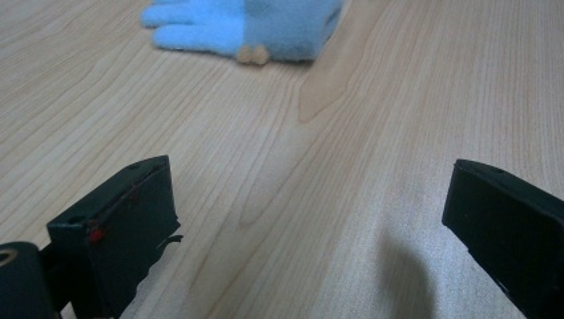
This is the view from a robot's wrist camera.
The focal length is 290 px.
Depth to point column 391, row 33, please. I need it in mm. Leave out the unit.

184

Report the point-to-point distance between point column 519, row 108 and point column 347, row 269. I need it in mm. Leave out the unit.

125

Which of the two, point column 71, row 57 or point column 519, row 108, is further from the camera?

point column 71, row 57

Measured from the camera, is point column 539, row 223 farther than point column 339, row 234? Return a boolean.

false

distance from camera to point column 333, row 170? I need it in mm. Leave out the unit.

127

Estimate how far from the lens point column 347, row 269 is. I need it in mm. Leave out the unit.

104

